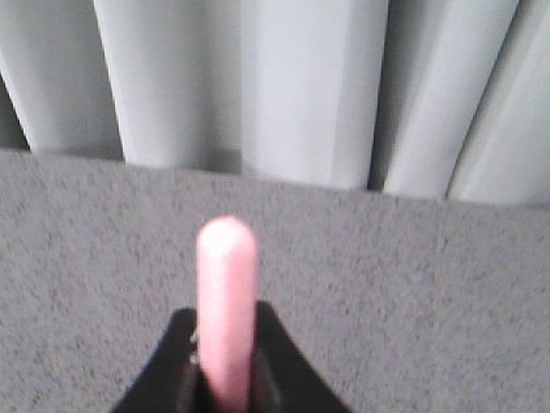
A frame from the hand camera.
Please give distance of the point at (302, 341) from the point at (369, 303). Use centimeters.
4.9 cm.
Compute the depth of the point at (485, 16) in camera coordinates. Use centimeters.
35.1 cm.
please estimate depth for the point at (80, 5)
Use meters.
0.433 m.
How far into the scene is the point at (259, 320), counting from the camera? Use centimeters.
10.5 cm.
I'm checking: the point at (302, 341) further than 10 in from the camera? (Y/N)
Y.
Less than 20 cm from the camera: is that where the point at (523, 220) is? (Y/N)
N.
